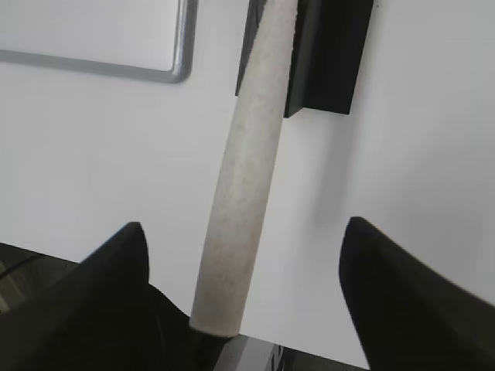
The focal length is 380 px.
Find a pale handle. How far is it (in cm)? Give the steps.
Position in the image: (243, 170)
Edge pixels: (222, 160), (273, 171)
Apparent span = sqrt((273 - 222)**2 + (171 - 160)**2) = 52 px
Real span ~ 1.8 cm
Depth = focal length * real span / apparent span = 380 * 1.8 / 52 = 13.2 cm
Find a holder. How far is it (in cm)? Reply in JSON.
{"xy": [328, 54], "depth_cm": 24.0}
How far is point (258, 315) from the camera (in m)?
0.297
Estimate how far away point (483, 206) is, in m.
0.244
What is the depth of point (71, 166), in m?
0.302
